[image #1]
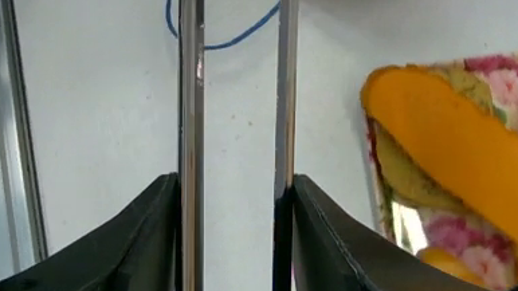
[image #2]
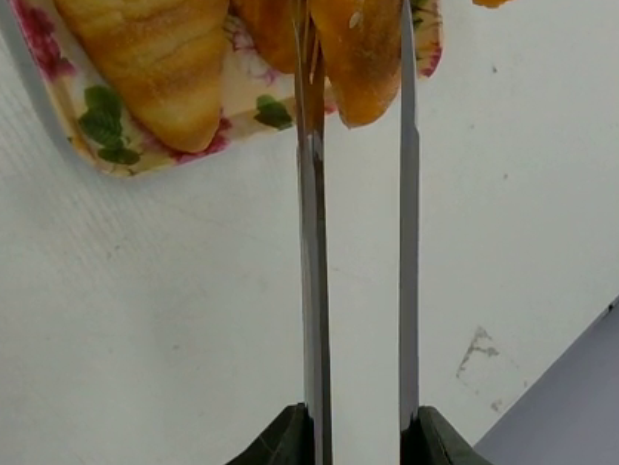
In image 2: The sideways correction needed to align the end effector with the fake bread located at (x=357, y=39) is 0.1 cm to the left.
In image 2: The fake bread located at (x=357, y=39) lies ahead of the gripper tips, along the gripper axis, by 8.0 cm.
